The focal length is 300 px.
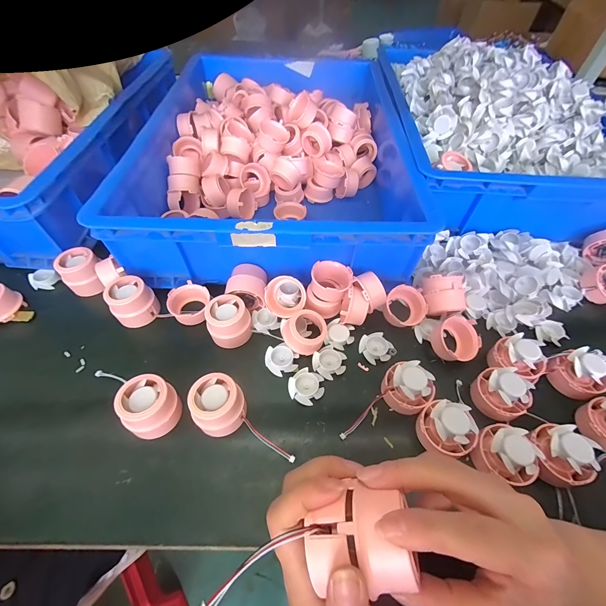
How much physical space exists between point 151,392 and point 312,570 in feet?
0.729

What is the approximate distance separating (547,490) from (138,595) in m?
0.837

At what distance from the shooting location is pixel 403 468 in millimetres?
165

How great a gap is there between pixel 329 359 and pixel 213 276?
0.200 metres

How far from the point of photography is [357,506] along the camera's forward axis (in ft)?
0.517

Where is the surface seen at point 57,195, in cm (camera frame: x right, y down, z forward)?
(-32.7, -14.4, 40.1)

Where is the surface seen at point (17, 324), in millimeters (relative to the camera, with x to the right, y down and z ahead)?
(-376, 28, 393)

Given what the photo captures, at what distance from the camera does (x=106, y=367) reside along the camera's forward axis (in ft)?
1.167

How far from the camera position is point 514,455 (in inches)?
10.54

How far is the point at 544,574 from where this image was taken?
0.428 ft

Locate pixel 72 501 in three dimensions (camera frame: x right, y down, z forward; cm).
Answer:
(-21.9, 18.9, 28.1)

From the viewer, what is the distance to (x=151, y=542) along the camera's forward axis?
259 mm

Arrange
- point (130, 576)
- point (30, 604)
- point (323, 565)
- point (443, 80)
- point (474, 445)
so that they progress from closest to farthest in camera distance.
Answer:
point (323, 565)
point (474, 445)
point (30, 604)
point (443, 80)
point (130, 576)

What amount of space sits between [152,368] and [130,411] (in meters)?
0.074

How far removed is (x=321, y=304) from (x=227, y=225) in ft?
0.497

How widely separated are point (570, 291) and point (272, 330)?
0.431 meters

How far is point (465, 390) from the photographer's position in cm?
34.5

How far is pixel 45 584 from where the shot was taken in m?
0.368

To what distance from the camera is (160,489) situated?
285mm

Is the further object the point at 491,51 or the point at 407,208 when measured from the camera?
the point at 491,51

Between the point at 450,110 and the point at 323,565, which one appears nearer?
the point at 323,565

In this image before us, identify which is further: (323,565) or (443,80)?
(443,80)

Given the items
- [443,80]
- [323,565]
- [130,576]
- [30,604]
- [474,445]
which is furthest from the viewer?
[130,576]
